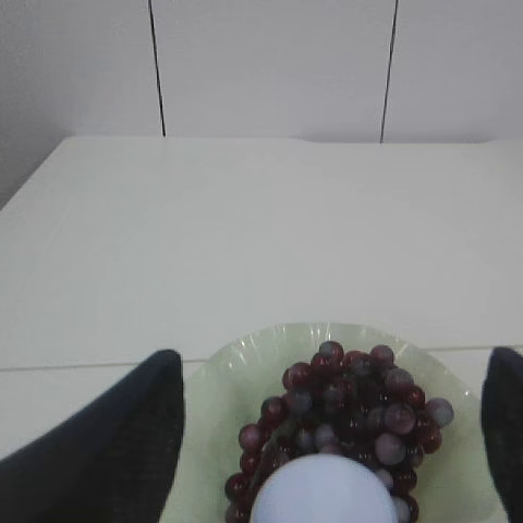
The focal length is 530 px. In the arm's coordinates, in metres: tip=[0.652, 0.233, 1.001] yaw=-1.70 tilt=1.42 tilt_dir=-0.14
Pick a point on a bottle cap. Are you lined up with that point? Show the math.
Bottle cap: at (326, 491)
Going straight down, the gripper lands at: (318, 509)
Offset right in the picture ≈ 0.001 m
Offset up in the picture ≈ 0.005 m
Picture right, in the arm's axes = (cos(yaw), sin(yaw)) = (cos(-1.70), sin(-1.70)) = (-0.129, -0.992)
Picture up, in the arm's axes = (-sin(yaw), cos(yaw)) = (0.992, -0.129)
Move = offset right × picture right + offset up × picture up = 0.001 × (-0.129, -0.992) + 0.005 × (0.992, -0.129) = (0.005, -0.002) m
New position = tip + move = (0.652, 0.233) + (0.005, -0.002) = (0.657, 0.231) m
Length of the move = √(0.005² + (-0.002)²) = 0.005 m
Lined up (within 0.02 m)? 0.005 < 0.02, so yes
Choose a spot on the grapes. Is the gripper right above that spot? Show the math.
Grapes: at (349, 410)
Going straight down, the gripper lands at: (318, 509)
Offset right in the picture ≈ 0.029 m
Offset up in the picture ≈ 0.166 m
Picture right, in the arm's axes = (cos(yaw), sin(yaw)) = (cos(-1.70), sin(-1.70)) = (-0.129, -0.992)
Picture up, in the arm's axes = (-sin(yaw), cos(yaw)) = (0.992, -0.129)
Move = offset right × picture right + offset up × picture up = 0.029 × (-0.129, -0.992) + 0.166 × (0.992, -0.129) = (0.161, -0.050) m
New position = tip + move = (0.652, 0.233) + (0.161, -0.050) = (0.813, 0.183) m
Length of the move = √(0.161² + (-0.050)²) = 0.169 m
Lined up (within 0.02 m)? 0.169 ≥ 0.02, so no
